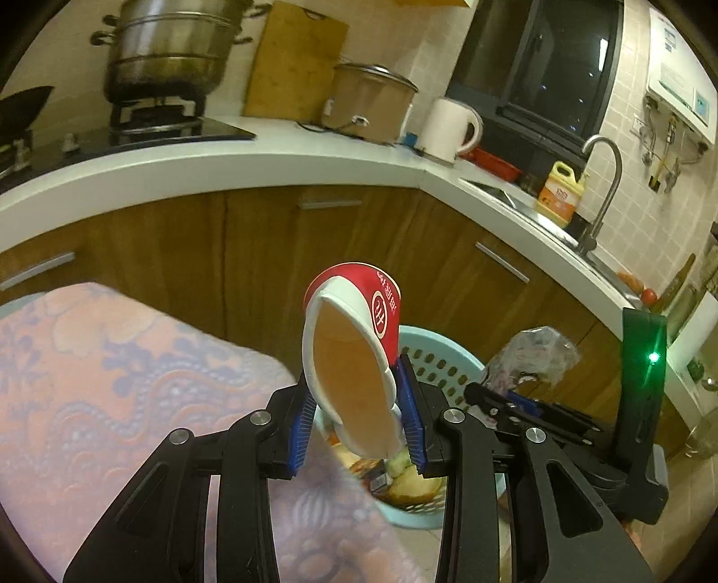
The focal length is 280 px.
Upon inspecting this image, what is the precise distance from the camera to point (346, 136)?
703 mm

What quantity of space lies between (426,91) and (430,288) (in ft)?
2.89

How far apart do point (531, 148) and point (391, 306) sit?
117.2 centimetres

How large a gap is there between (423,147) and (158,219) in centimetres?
84.0

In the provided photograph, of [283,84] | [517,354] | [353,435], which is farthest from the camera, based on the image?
[283,84]

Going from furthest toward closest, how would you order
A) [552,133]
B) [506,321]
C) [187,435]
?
[552,133], [506,321], [187,435]

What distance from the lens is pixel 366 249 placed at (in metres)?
0.67

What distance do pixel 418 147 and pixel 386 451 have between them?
96.9 cm

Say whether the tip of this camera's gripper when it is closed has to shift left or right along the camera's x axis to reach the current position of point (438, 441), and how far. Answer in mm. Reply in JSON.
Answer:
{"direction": "right", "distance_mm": 23}

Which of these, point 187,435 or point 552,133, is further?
point 552,133

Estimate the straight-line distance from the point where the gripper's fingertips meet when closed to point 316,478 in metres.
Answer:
0.10

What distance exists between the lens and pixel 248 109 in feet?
2.22

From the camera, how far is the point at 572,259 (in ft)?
1.46

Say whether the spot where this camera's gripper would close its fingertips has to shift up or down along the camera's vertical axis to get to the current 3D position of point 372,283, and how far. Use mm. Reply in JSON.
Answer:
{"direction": "up", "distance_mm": 40}

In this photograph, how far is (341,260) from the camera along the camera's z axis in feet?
2.06

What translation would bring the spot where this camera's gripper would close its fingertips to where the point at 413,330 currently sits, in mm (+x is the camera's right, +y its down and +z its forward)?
(79, 13, 257)

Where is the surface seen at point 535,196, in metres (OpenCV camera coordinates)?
(0.704, -0.404, 0.885)

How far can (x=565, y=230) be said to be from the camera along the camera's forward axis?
76.7 centimetres

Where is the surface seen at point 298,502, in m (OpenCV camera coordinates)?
(-0.039, 0.132, 0.139)

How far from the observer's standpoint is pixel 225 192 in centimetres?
32.7

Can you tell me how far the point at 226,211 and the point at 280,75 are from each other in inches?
26.64

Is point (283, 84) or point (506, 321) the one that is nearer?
point (506, 321)

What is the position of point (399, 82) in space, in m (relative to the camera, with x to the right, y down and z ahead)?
(0.117, -0.609, 0.604)

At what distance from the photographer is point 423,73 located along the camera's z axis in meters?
0.82

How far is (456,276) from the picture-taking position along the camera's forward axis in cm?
62.4

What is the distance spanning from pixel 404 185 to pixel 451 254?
7.59 inches

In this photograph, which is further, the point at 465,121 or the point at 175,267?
the point at 465,121
